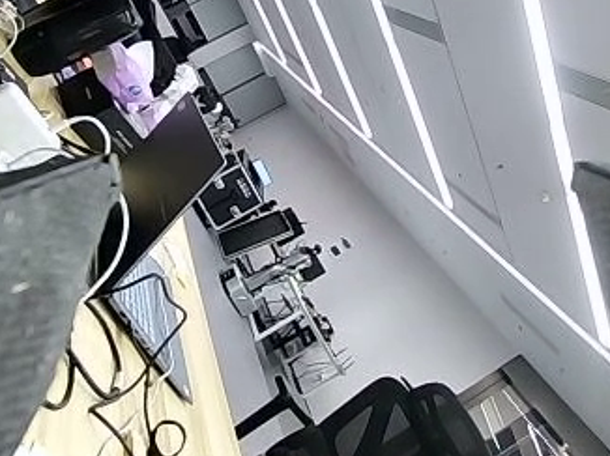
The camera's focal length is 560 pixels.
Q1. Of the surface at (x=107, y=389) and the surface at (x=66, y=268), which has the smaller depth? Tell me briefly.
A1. The surface at (x=66, y=268).

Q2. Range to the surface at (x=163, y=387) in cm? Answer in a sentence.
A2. I'd estimate 83.3cm.

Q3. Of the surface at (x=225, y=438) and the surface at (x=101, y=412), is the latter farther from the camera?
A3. no

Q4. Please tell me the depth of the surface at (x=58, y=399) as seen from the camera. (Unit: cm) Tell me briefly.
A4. Around 55.6cm.

